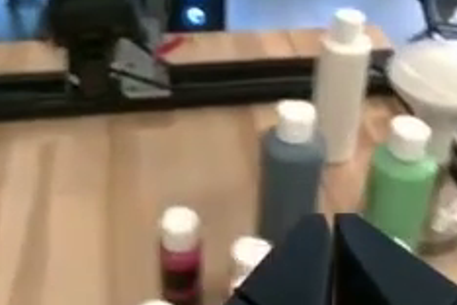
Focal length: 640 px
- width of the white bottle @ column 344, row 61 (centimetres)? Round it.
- 5 centimeters
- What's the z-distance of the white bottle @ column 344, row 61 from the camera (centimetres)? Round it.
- 60 centimeters
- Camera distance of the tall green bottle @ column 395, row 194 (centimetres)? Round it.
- 46 centimeters
